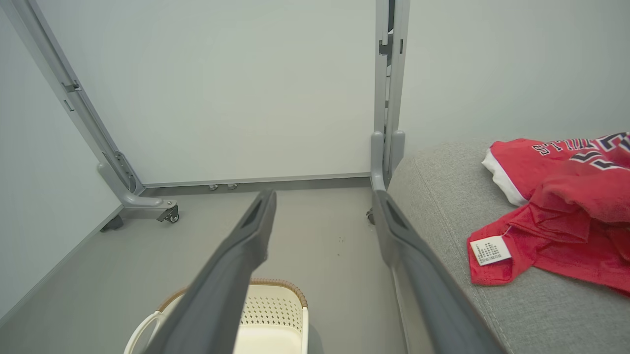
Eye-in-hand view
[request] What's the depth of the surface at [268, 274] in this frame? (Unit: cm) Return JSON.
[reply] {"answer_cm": 70}
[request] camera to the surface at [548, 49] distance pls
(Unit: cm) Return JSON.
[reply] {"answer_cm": 62}
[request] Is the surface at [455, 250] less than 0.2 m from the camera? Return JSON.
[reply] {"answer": false}
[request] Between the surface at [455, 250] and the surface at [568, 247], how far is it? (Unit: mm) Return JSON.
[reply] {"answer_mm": 107}
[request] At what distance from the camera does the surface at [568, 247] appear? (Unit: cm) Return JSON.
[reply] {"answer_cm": 23}
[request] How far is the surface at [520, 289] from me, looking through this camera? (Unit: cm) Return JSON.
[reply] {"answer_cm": 23}
